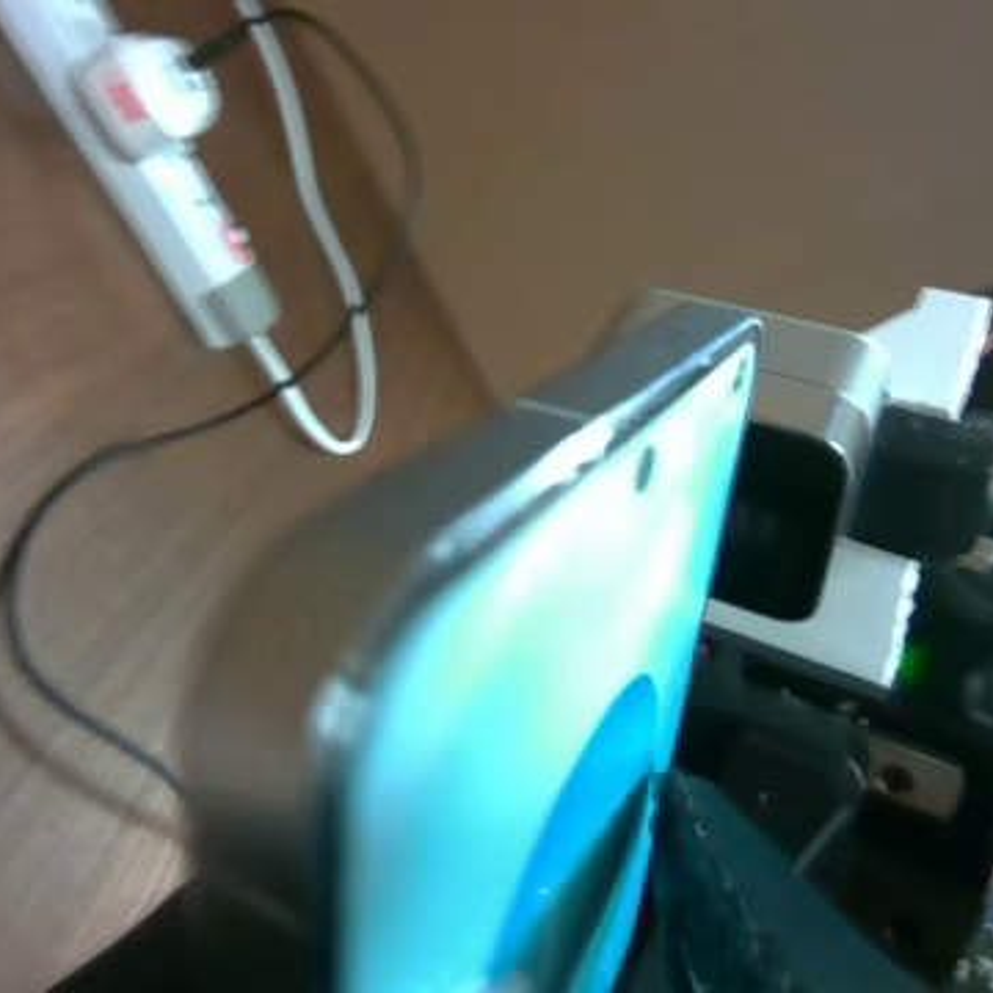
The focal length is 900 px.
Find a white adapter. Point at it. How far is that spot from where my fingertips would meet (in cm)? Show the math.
Where the fingertips would meet: at (508, 816), depth ≈ 9.5 cm
White adapter: at (133, 100), depth ≈ 40.6 cm
Ahead = object depth - fingertip depth = 40.6 - 9.5 = 31.1 cm
Right of the fingertips ≈ -17.5 cm
Down from the fingertips ≈ -21.6 cm
Straight-line distance = √(ahead² + right² + down²) = √(31.1² + (-17.5)² + (-21.6)²) = 41.7 cm
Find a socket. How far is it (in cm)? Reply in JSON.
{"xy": [194, 238], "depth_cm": 45.2}
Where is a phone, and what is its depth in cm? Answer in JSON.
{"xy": [445, 666], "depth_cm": 5.1}
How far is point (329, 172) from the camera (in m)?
0.720
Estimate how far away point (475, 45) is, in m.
0.771
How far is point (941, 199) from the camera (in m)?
0.818
